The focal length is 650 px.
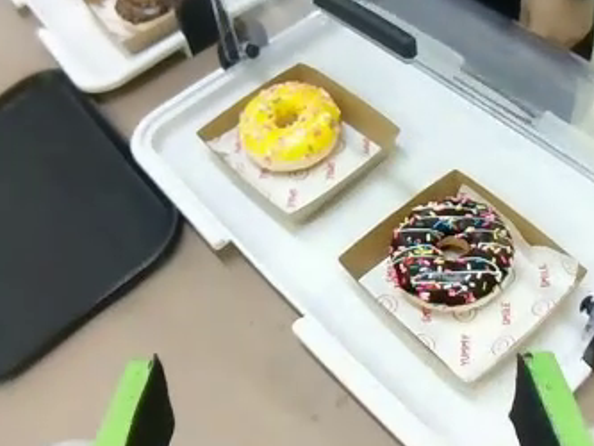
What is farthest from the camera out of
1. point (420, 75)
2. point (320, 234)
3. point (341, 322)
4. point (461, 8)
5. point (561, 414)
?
point (420, 75)

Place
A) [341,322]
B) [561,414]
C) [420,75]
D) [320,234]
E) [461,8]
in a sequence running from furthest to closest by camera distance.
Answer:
1. [420,75]
2. [320,234]
3. [341,322]
4. [461,8]
5. [561,414]

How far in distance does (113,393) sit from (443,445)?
0.26m

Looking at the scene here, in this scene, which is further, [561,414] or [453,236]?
[453,236]

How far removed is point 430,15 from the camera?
41.9 centimetres

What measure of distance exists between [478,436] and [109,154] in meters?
0.44

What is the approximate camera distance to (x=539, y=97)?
352mm

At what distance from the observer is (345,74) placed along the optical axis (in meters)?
0.65

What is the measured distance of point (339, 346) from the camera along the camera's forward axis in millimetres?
449

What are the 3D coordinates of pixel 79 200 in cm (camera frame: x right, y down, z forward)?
(-21.5, -1.9, 61.2)

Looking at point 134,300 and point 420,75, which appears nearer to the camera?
point 134,300

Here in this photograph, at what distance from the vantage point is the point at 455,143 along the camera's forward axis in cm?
56.8

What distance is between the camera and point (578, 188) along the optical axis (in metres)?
0.52

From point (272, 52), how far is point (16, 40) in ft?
1.28

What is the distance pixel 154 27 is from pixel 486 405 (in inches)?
21.43

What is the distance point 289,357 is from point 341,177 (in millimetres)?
168

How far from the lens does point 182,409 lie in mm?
475

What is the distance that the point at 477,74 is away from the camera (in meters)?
0.37

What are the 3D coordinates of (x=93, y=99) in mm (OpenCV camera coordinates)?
(-231, -134, 691)

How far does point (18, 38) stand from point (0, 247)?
0.35 metres

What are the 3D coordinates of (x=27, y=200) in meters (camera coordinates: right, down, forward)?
(-0.278, -0.018, 0.626)

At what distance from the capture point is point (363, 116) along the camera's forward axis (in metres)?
0.57

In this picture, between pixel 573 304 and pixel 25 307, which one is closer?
pixel 573 304
